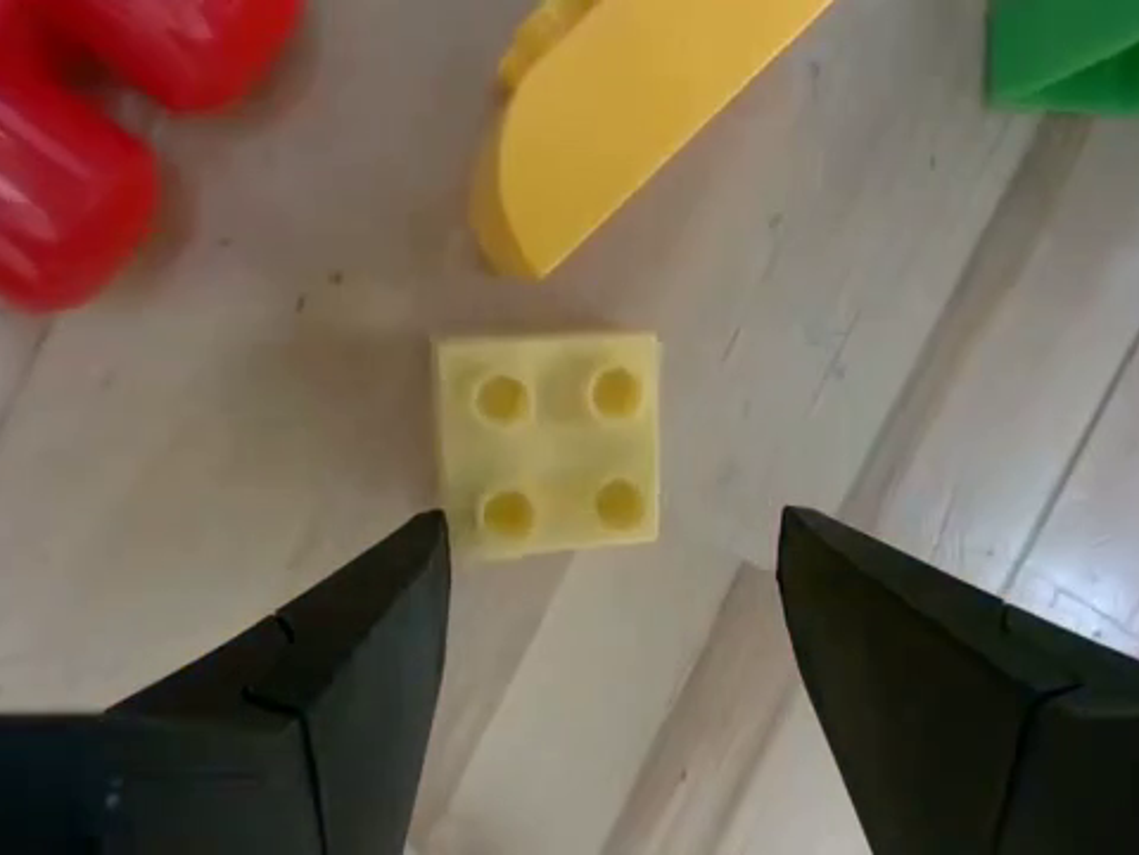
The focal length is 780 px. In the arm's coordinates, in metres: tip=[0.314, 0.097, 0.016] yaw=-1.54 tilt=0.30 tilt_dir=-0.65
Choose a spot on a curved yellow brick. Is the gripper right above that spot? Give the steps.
Curved yellow brick: pixel (625, 70)
Going straight down, the gripper lands at: (627, 547)
Error right in the image ≈ -0.004 m
Error up in the image ≈ 0.063 m
Image right, in the arm's axes = (cos(yaw), sin(yaw)) = (cos(-1.54), sin(-1.54)) = (0.031, -1.000)
Image up, in the arm's axes = (-sin(yaw), cos(yaw)) = (1.000, 0.031)
Move = error right × image right + error up × image up = -0.004 × (0.031, -1.000) + 0.063 × (1.000, 0.031) = (0.063, 0.006) m
Goal = tip + move = (0.314, 0.097) + (0.063, 0.006) = (0.377, 0.103) m
Distance to move = √(0.063² + 0.006²) = 0.063 m
Lined up (within 0.02 m)? 0.063 ≥ 0.02, so no
